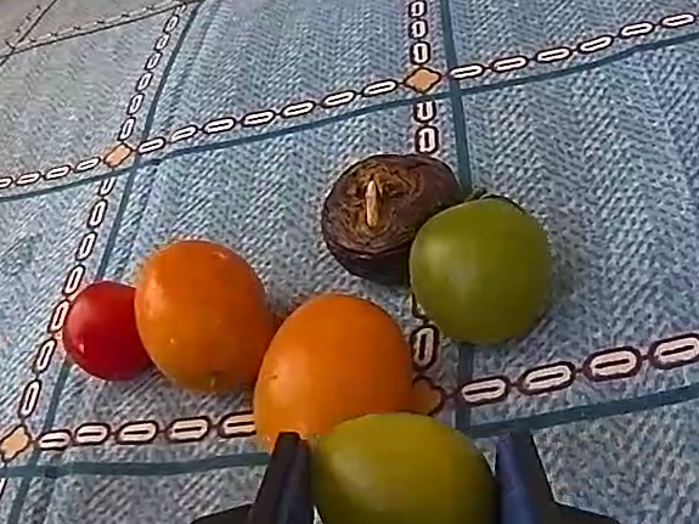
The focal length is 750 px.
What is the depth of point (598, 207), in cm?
20.9
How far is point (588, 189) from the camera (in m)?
0.215
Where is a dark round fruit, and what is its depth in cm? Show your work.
Location: (381, 198)
Edge pixels: (347, 268), (419, 155)
Apparent size = √((419 − 347)² + (268 − 155)²) = 134 px
True size ≈ 3.9 cm
Distance = focal length × true size / apparent size = 750 × 3.9 / 134 = 21.8 cm
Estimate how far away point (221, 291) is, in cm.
18.6
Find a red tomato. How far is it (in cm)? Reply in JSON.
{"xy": [103, 341], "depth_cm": 19.6}
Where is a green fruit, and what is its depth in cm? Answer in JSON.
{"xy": [400, 489], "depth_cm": 11.0}
